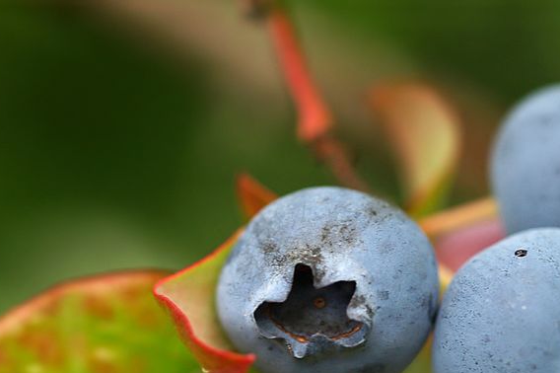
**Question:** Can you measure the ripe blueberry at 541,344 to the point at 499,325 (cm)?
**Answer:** roughly 0.3 cm

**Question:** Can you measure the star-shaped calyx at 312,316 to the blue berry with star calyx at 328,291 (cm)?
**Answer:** roughly 0.2 cm

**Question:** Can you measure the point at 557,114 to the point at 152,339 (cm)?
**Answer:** roughly 3.4 cm

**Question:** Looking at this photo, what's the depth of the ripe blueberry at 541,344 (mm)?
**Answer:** roughly 91 mm

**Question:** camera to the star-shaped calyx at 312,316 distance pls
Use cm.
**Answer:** roughly 9.3 cm

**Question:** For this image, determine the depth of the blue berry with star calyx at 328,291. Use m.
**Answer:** roughly 0.093 m

